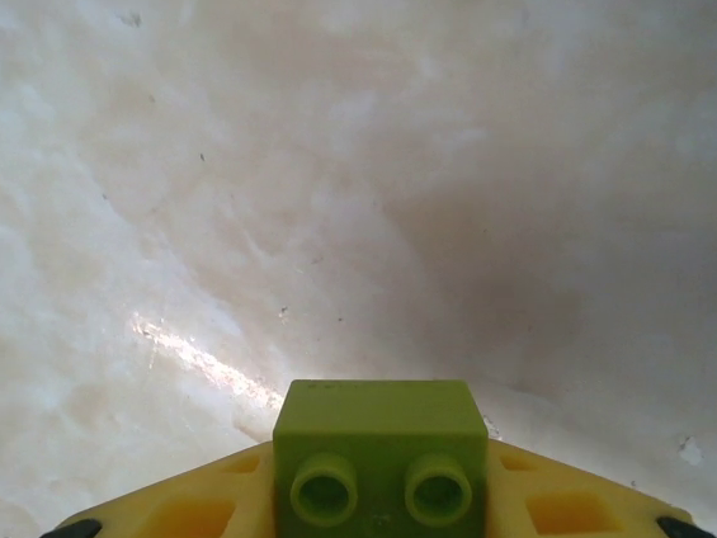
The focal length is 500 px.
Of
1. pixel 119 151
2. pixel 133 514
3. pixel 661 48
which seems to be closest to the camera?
pixel 133 514

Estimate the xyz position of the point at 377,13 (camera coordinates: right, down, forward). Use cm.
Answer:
(0.5, -6.9, 13.4)

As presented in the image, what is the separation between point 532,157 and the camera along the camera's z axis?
131 mm

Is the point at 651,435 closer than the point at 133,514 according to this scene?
No

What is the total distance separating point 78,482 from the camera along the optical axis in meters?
0.16

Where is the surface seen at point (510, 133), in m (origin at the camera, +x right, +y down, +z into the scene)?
(0.040, -0.036, 0.132)

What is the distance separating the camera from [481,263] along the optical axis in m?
0.14

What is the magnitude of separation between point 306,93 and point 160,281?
0.07 metres

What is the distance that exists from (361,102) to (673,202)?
0.09m

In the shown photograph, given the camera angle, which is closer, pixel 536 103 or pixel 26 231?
pixel 536 103

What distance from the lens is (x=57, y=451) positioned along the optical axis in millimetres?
158

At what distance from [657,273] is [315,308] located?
0.305ft

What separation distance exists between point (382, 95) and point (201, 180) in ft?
0.19

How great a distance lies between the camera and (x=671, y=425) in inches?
5.16

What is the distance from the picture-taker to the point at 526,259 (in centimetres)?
13.3

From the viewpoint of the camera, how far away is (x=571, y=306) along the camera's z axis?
13.3 centimetres

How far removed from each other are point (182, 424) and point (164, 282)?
43 mm

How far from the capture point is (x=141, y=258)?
0.489 feet

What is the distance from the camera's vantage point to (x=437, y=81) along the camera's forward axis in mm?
133

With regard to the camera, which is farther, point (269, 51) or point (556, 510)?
point (269, 51)

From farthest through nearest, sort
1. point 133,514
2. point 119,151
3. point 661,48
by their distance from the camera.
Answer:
1. point 119,151
2. point 661,48
3. point 133,514

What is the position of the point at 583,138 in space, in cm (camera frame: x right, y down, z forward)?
(5.9, -3.4, 12.9)

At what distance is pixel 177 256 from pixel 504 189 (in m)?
0.10
